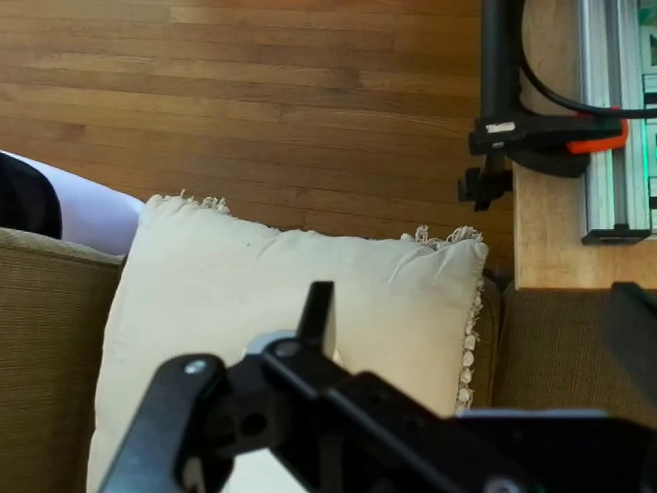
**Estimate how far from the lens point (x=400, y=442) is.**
80 millimetres

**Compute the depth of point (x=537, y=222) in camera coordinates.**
393 millimetres

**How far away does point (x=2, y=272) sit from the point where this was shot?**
628 millimetres

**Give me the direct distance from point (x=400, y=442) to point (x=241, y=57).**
1664 millimetres

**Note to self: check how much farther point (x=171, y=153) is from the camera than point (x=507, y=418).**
1511 millimetres

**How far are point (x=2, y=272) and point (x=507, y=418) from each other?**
678 millimetres

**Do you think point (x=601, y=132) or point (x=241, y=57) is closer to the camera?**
point (x=601, y=132)

